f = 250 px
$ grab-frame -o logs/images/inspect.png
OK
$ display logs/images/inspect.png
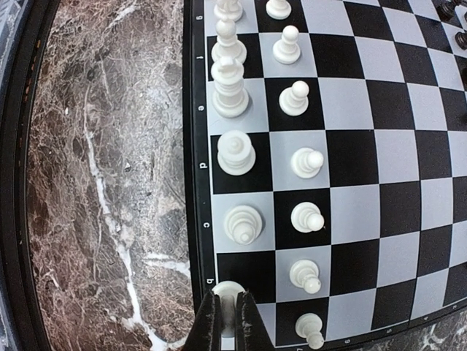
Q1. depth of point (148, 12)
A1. About 6.2 in from the camera.

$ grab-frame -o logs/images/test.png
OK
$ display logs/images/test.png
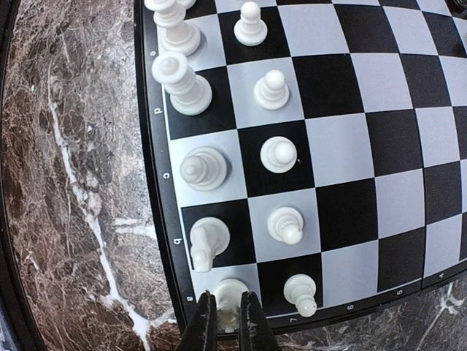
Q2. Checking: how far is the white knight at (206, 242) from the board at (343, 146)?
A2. It's about 2.9 in.

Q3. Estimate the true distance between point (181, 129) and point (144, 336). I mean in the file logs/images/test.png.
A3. About 5.3 in apart.

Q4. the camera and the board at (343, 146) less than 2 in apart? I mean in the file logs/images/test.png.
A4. no

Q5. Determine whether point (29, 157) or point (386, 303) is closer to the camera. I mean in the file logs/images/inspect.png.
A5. That would be point (386, 303).

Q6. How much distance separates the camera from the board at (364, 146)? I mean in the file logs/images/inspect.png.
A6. About 5.0 in from the camera.

